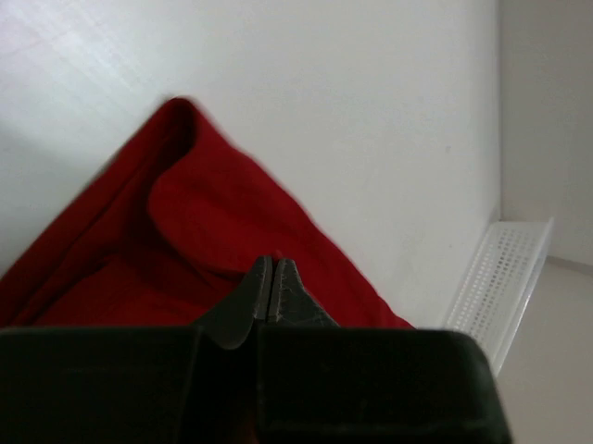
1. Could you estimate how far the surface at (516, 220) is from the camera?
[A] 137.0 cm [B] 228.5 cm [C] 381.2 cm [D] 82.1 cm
[D]
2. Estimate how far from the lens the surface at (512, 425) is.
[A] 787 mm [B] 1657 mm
[A]
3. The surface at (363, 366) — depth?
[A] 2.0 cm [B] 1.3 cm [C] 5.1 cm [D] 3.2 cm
[D]
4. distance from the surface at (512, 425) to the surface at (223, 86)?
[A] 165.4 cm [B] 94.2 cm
[B]
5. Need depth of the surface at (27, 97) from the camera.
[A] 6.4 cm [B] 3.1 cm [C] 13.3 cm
[C]
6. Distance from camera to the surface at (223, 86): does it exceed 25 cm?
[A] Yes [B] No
[B]
